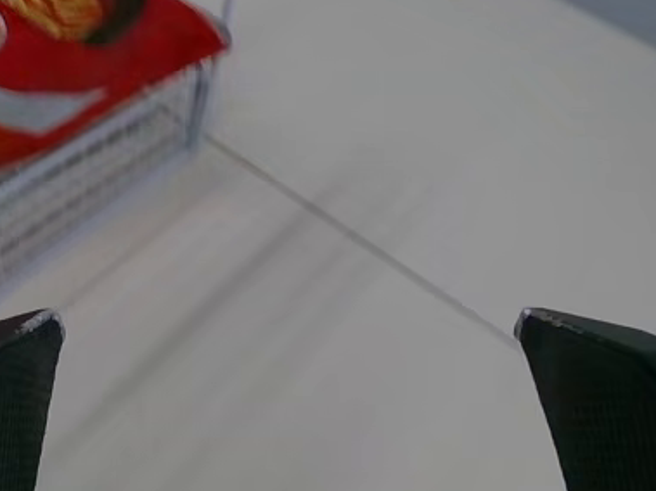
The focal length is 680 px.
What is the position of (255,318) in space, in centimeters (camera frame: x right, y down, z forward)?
(-3.5, 3.5, 32.7)

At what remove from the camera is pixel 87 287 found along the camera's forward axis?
30.5 centimetres

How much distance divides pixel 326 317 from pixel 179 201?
99 mm

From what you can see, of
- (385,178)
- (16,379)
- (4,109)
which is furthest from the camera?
(385,178)

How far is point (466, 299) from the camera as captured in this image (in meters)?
0.372

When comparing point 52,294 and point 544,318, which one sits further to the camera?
point 52,294

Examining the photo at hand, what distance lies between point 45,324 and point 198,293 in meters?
0.237

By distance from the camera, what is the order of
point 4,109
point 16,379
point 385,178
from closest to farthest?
point 16,379
point 4,109
point 385,178

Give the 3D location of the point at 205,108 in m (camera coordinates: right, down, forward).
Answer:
(-0.067, -0.076, 0.369)

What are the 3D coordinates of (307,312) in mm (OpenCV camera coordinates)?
(-11, 33, 339)

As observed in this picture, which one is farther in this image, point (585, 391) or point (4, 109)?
point (4, 109)

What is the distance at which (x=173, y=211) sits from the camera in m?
0.352

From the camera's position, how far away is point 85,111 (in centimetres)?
30.5

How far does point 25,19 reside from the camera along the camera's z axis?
26.7cm

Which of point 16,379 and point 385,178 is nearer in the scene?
point 16,379

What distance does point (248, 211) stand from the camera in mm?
370

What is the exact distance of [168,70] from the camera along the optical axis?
331 millimetres

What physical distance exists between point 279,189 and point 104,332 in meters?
0.137

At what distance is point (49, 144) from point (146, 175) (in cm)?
6.2

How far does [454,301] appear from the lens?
0.369 m

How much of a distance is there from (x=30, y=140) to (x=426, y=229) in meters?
0.219

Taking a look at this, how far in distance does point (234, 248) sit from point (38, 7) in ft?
0.481

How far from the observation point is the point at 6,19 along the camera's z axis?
262mm
